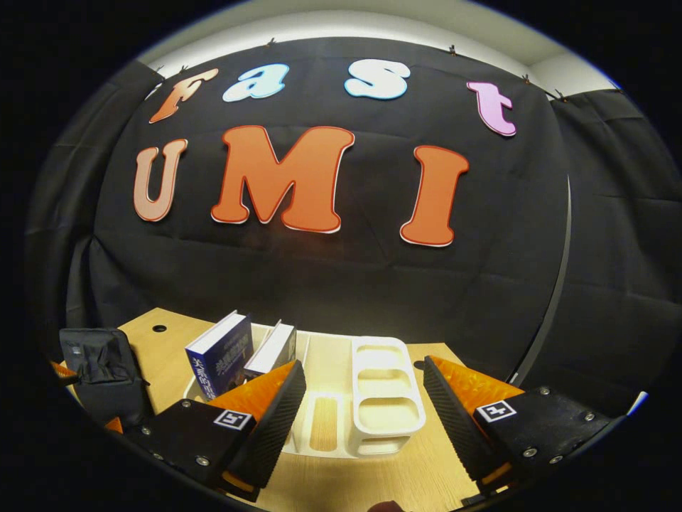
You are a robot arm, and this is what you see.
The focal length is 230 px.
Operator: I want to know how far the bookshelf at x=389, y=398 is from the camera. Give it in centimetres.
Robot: 25.4 centimetres.
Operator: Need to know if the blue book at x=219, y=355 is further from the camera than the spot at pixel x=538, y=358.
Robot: No.
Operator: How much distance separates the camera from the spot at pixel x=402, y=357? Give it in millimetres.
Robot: 338 millimetres.
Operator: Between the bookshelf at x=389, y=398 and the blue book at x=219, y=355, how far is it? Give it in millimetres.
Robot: 236 millimetres.
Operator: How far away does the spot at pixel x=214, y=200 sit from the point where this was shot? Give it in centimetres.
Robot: 53.3 centimetres.
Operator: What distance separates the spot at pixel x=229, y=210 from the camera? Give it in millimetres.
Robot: 540 millimetres.
